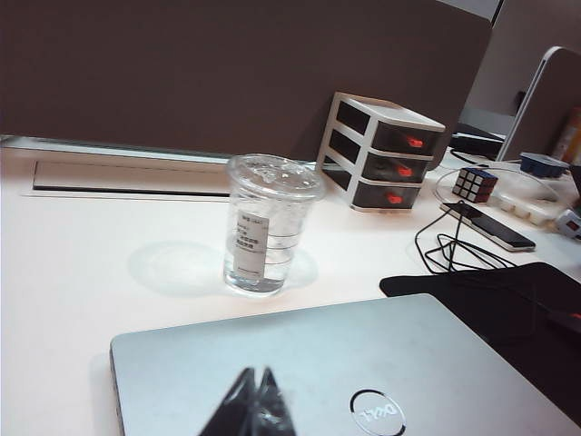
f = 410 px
Prompt: Which is closer to where the photo was taken from, the spot at (514, 84) or the cup at (267, 227)? Tell me briefly.
Response: The cup at (267, 227).

Prompt: Which is closer to where the photo was taken from, the spot at (554, 340) or the laptop lid at (362, 364)? Tell me briefly.
Response: The laptop lid at (362, 364).

Prompt: Which is closer to where the photo was taken from, the spot at (54, 284) or the spot at (404, 47)? Tell me briefly.
Response: The spot at (54, 284).

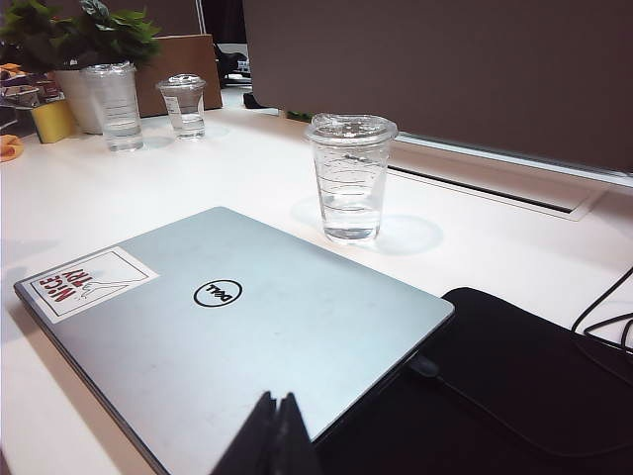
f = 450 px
Prompt: Which is closer to where the photo was taken from, the plant at (79, 40) or the cup at (349, 179)? Tell me briefly.
Response: The cup.

Prompt: Which is closer to where the photo was taken from, the spot at (115, 306) or the spot at (107, 195)? Tell me briefly.
Response: The spot at (115, 306).

Prompt: Which is closer to where the photo was taken from, the spot at (436, 362) or the spot at (17, 192)? Tell me briefly.
Response: The spot at (436, 362).

